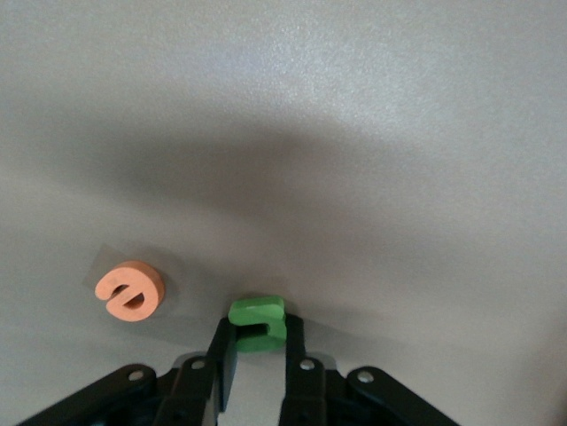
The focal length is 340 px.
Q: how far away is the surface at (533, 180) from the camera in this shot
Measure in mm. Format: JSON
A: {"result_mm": 140}
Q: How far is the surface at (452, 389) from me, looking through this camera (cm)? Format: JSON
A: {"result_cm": 16.6}
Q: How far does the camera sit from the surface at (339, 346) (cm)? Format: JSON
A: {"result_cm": 16.0}
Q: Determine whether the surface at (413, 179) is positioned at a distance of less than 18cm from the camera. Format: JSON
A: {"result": true}
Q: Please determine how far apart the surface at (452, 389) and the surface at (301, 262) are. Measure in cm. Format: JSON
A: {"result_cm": 10.0}
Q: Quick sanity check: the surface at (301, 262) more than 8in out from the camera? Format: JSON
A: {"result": false}
